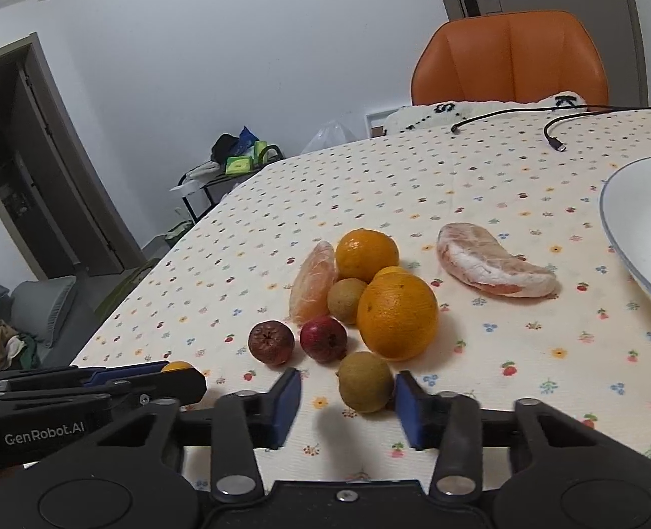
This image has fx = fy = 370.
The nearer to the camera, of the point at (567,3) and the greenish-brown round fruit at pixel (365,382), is the greenish-brown round fruit at pixel (365,382).
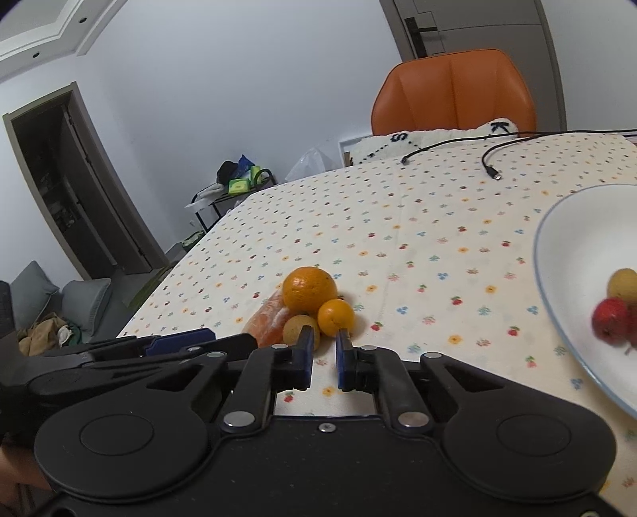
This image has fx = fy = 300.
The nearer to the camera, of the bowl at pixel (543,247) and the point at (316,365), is the bowl at pixel (543,247).
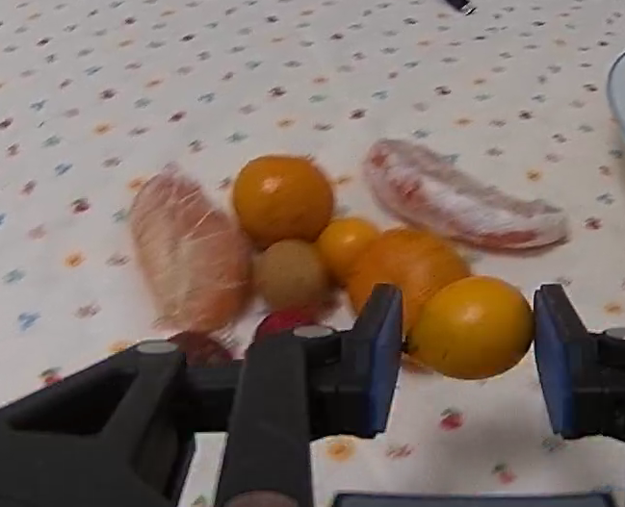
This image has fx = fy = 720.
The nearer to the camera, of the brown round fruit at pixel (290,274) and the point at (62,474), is the point at (62,474).
